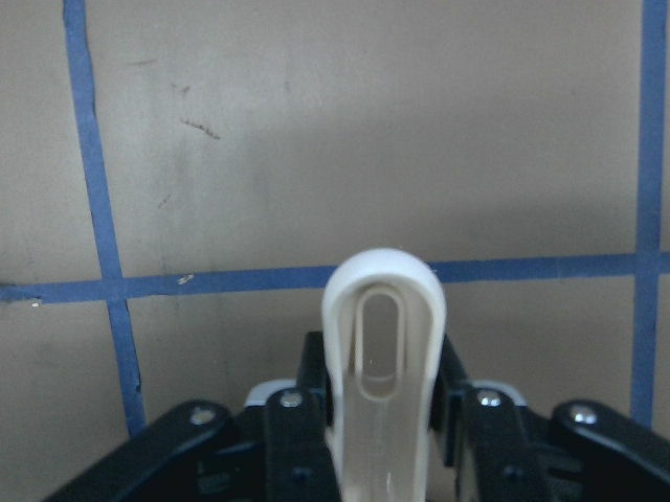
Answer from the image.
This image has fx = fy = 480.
farther item, point [8, 101] vs point [393, 485]	point [8, 101]
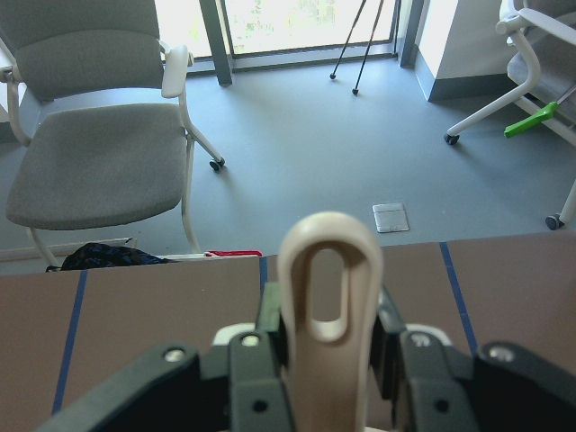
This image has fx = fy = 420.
farther item, point [495, 60] vs point [16, 112]	point [495, 60]
